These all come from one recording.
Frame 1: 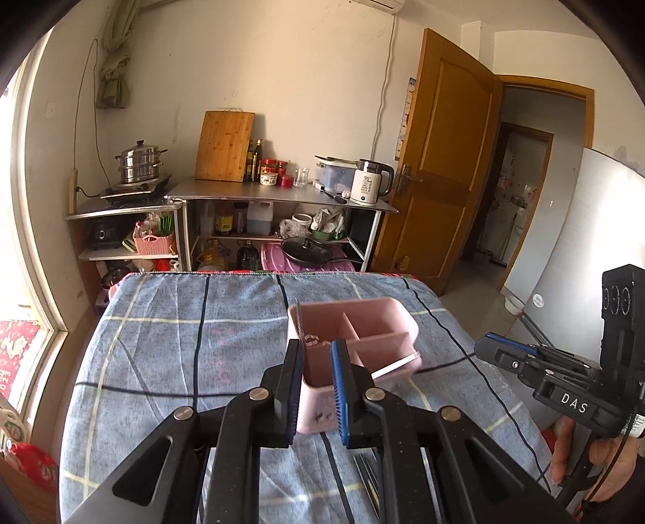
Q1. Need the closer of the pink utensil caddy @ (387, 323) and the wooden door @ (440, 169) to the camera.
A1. the pink utensil caddy

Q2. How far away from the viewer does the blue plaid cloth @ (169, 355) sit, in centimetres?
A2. approx. 32.8 cm

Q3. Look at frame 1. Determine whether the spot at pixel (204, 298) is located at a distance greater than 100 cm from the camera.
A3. no

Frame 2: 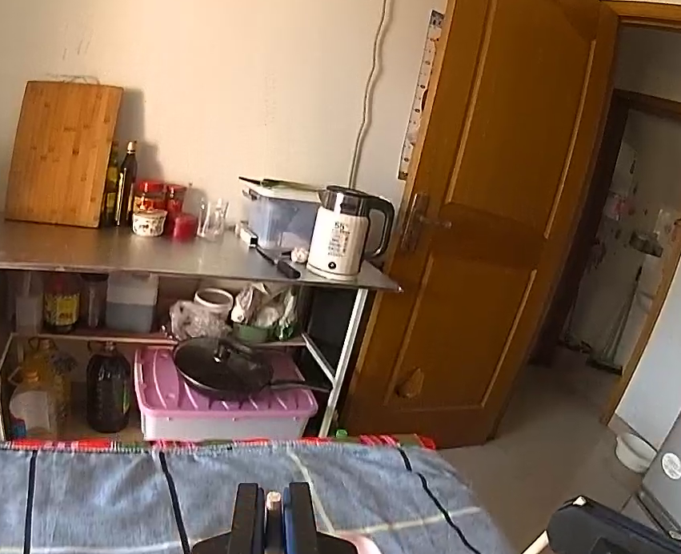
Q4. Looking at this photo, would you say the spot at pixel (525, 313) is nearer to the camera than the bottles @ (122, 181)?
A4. no

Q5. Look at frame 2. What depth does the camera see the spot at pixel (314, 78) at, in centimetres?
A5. approx. 159.2 cm

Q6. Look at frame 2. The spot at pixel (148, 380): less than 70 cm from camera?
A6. no

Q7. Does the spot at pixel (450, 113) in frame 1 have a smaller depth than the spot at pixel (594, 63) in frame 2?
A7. yes

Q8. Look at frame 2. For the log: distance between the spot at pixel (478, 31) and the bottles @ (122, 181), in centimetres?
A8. approx. 119.2 cm

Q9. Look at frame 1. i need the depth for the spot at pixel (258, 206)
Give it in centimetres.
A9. approx. 142.3 cm

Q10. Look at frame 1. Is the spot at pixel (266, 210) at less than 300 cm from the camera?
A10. yes

